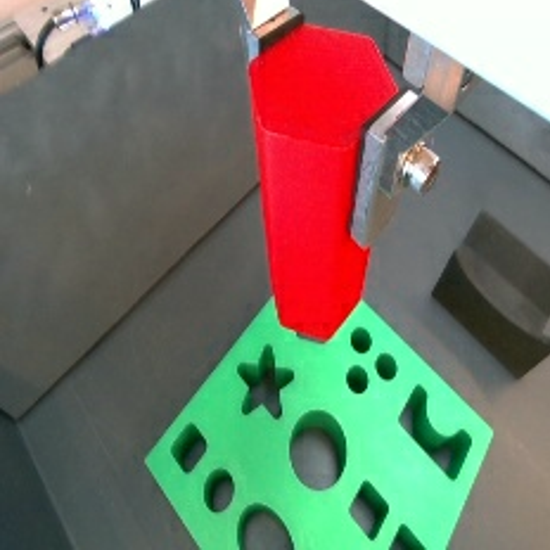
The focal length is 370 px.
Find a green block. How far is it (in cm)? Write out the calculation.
Pixel: (408, 453)
Opposite edges: (171, 425), (487, 425)
Apparent size = 487 - 171 = 316 px
Physical size ~ 29.8 cm
Depth = focal length * physical size / apparent size = 370 * 29.8 / 316 = 34.9 cm
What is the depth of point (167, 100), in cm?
43.9
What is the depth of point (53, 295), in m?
0.39
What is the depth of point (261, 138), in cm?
12.0
